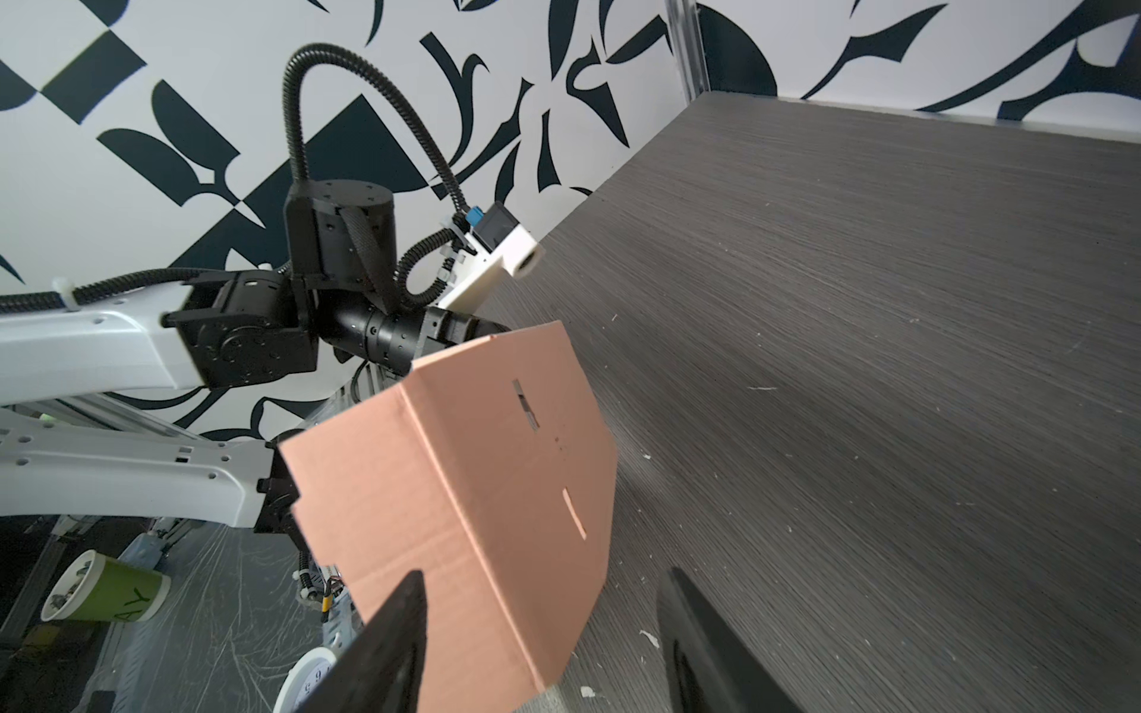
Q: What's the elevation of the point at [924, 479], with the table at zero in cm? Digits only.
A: 0.0
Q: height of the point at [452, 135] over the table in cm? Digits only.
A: 17.8
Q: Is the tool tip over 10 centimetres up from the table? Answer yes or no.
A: Yes
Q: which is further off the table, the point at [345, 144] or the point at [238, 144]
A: point at [238, 144]
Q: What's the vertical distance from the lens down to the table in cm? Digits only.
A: 34.6
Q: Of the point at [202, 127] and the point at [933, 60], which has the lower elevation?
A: point at [933, 60]
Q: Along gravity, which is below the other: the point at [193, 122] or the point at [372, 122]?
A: point at [372, 122]
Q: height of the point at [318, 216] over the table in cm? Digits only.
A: 28.6
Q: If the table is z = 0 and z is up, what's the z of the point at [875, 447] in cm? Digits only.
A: 0.0
